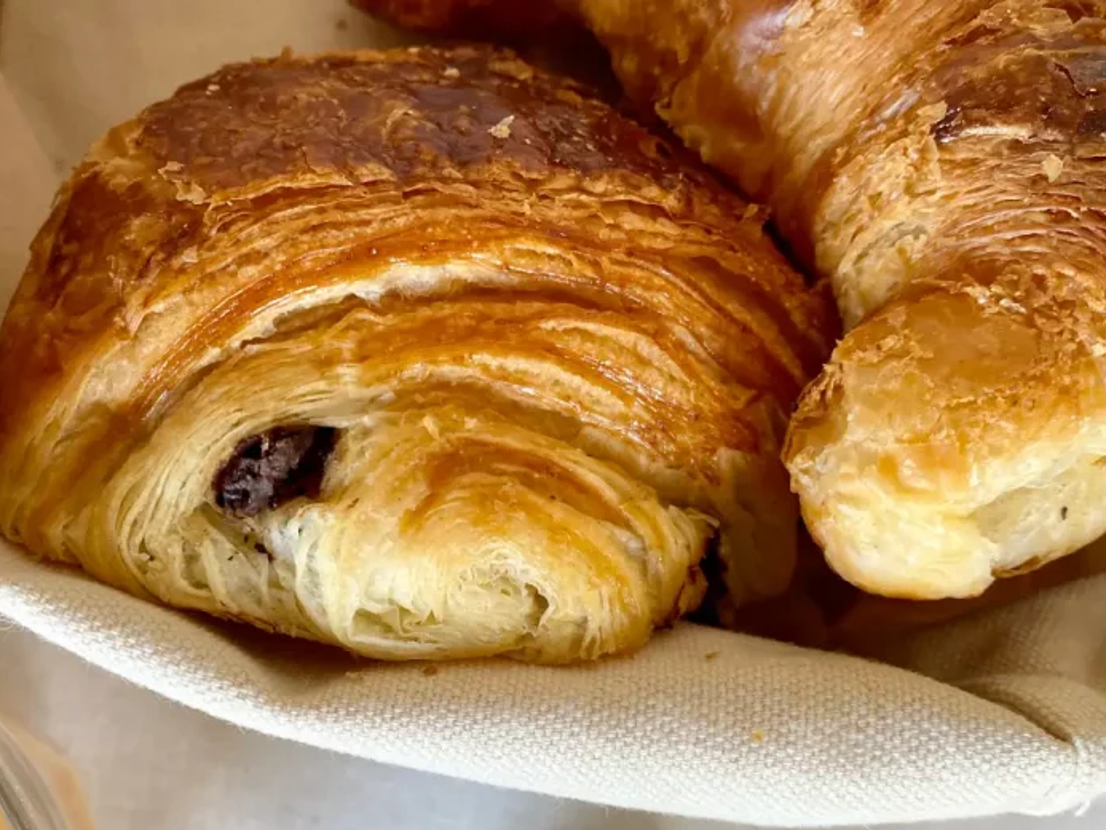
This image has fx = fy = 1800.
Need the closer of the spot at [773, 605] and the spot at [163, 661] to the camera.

spot at [163, 661]

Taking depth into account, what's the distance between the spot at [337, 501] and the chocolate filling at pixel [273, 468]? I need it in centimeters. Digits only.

0.8

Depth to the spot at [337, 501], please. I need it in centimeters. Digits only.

19.6

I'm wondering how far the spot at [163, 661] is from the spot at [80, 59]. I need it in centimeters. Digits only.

8.5

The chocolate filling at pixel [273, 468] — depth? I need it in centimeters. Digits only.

19.7

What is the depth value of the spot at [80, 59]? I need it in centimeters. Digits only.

22.5

